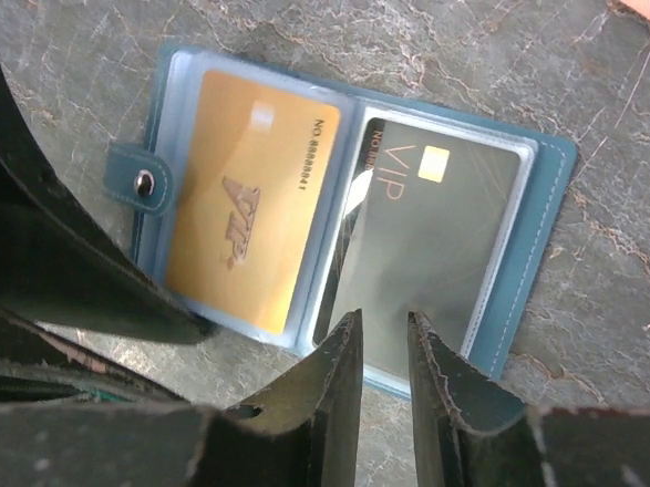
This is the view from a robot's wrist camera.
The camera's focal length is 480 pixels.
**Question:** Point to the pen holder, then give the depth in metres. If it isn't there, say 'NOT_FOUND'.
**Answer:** NOT_FOUND

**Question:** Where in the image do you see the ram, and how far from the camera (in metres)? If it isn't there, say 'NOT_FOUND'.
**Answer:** NOT_FOUND

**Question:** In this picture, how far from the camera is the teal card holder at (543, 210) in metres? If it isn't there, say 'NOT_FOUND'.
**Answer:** About 0.161 m

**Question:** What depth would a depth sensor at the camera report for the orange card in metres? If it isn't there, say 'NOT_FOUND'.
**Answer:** About 0.174 m

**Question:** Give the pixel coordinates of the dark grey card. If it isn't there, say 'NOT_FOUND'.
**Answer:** (432, 244)

